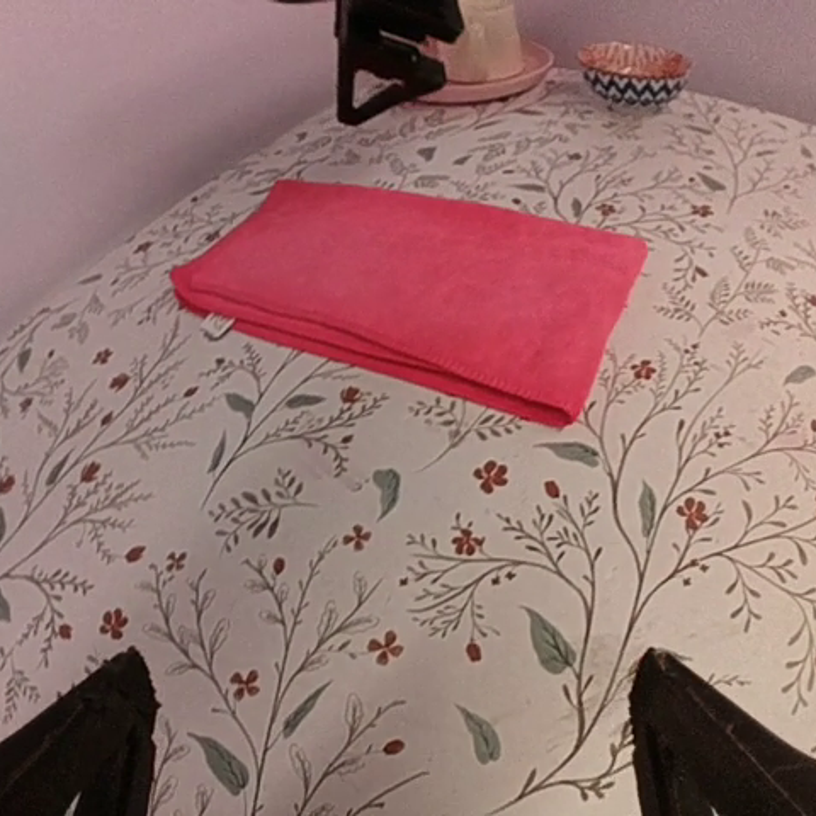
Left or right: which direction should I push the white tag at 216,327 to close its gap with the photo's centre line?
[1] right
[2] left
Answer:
1
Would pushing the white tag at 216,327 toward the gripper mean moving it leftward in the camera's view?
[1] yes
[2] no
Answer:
2
